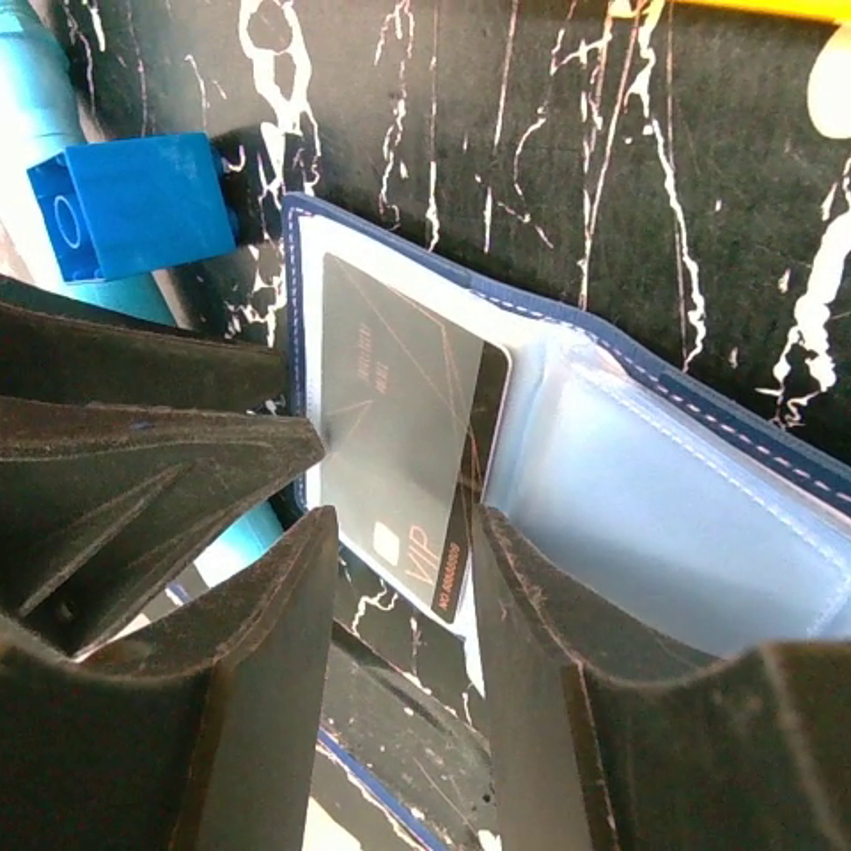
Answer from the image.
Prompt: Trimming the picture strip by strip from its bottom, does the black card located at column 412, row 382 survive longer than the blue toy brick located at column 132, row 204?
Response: No.

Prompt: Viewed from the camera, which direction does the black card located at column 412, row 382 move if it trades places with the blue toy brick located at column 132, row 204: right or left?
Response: Left.

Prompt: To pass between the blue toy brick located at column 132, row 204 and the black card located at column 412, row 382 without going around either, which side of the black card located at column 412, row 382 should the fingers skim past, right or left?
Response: Left.

